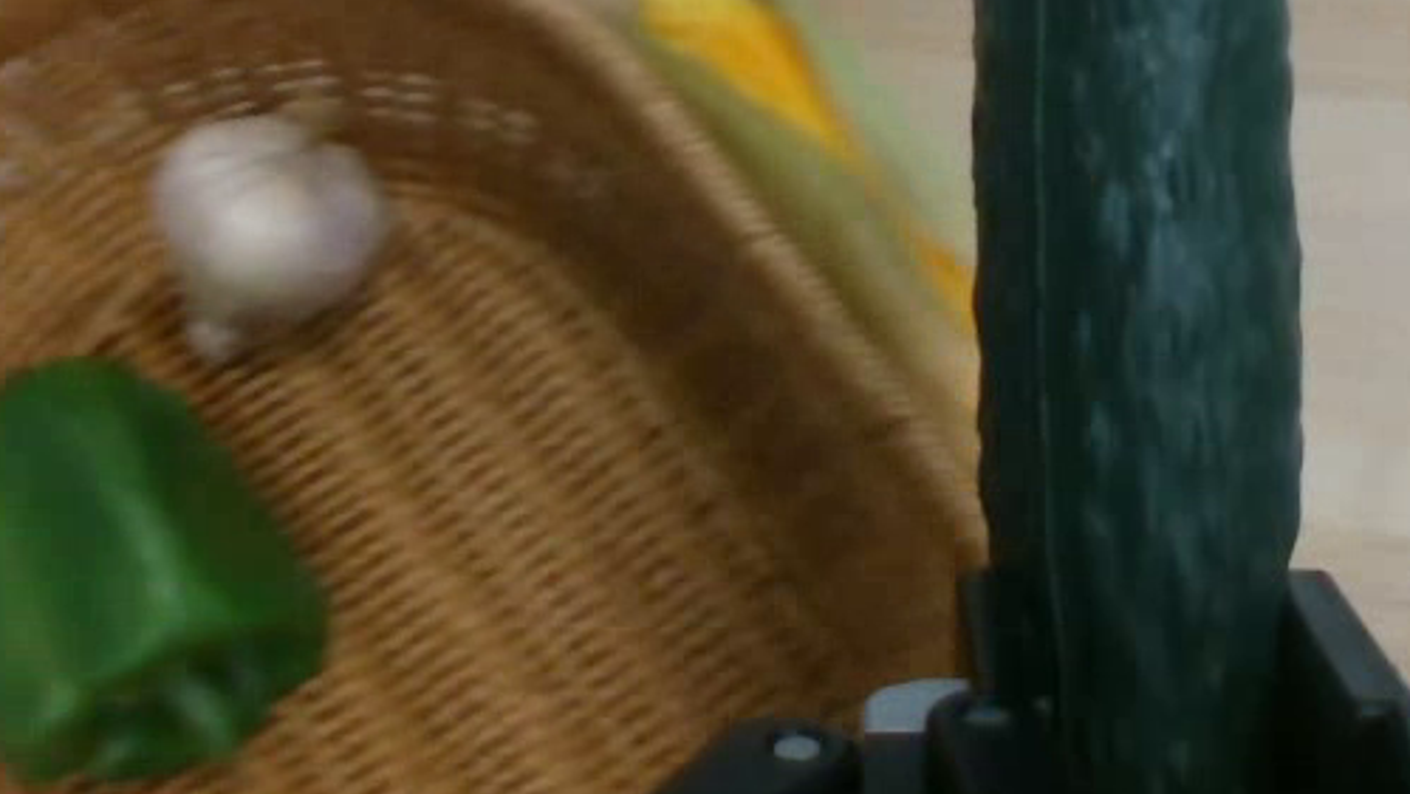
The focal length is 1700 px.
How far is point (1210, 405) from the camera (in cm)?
15.4
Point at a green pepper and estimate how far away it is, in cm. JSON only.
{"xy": [145, 611], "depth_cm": 33.7}
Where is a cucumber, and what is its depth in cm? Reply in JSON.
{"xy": [1131, 114], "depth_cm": 15.4}
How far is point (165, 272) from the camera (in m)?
0.414
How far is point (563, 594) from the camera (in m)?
0.385
